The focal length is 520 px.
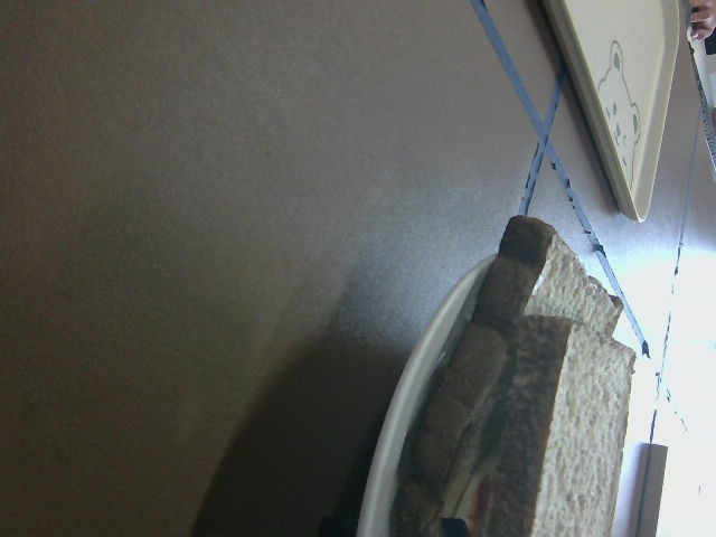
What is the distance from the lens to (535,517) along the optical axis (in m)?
0.143

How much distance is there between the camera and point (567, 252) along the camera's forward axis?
0.175 meters

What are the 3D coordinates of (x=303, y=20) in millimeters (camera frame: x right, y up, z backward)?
(-16, 74, -153)

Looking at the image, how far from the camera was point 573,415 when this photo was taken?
16.3cm

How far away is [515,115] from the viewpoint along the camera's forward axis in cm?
26.1

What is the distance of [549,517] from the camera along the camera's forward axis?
0.151m

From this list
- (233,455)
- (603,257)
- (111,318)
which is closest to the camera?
(111,318)

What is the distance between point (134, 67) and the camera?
0.376ft

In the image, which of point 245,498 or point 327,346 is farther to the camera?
point 327,346

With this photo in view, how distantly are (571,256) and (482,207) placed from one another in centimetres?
6.7

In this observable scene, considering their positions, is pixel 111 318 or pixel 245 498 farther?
pixel 245 498

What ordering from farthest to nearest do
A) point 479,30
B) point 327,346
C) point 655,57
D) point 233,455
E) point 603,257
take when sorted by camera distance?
point 655,57
point 603,257
point 479,30
point 327,346
point 233,455

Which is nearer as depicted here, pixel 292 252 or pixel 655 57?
pixel 292 252

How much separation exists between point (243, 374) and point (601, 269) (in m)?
0.318

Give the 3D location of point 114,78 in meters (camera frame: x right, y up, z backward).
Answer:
(-0.052, 0.041, -0.111)

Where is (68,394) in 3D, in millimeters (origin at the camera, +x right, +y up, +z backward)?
(-59, -25, -107)

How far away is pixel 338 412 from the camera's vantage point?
16.9 cm

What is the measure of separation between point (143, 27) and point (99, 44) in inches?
0.47

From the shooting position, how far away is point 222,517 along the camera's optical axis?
0.137 metres

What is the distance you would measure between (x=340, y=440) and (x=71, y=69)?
0.418 ft

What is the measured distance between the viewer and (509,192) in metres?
0.260

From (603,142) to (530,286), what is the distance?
24.5cm
